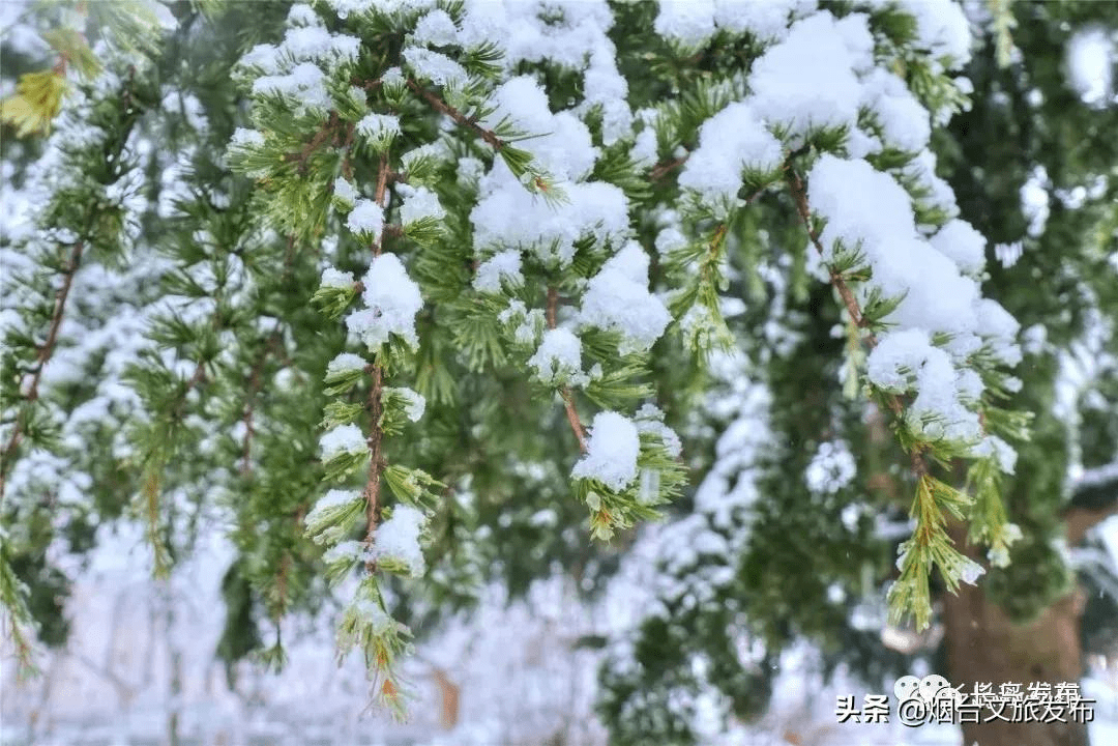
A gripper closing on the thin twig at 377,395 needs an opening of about 0.6 cm.
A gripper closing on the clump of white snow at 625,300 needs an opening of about 6.2 cm.
